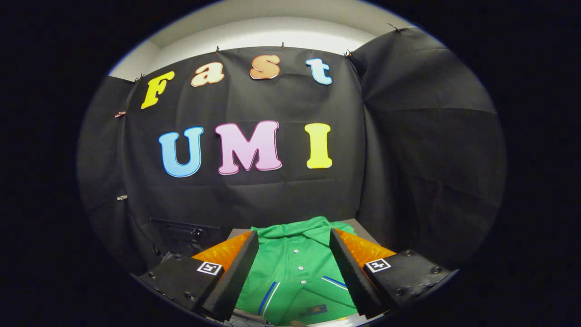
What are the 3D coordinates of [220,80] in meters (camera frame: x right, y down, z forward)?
(-0.449, -0.627, 0.667)

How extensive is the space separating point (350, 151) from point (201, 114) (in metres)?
0.920

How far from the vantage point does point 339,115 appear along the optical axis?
0.845 meters

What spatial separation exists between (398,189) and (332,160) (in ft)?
1.443

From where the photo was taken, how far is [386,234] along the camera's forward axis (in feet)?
2.357

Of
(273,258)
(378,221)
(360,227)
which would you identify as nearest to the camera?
(273,258)

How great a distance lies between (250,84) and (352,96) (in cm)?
65.7

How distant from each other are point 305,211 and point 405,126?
31.21 inches

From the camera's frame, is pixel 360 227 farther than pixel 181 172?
No

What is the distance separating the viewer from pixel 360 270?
0.210 feet

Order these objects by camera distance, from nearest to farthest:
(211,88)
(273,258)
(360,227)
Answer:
(273,258), (360,227), (211,88)

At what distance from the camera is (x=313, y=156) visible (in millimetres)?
847

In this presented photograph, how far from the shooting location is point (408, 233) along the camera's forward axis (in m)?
0.572

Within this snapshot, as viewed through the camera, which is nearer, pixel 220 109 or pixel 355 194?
pixel 220 109

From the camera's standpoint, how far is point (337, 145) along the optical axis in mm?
864

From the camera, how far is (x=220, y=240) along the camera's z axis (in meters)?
0.375

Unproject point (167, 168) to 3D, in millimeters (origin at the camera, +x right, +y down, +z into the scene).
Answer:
(-736, -8, 633)

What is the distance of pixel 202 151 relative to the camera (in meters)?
0.690

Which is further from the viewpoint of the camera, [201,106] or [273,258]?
[201,106]

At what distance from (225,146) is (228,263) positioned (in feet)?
2.467

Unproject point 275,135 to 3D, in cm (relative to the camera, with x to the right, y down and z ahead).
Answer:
(-10.1, -21.8, 78.9)

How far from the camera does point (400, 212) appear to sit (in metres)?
0.649

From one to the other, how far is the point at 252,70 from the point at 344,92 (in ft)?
2.044
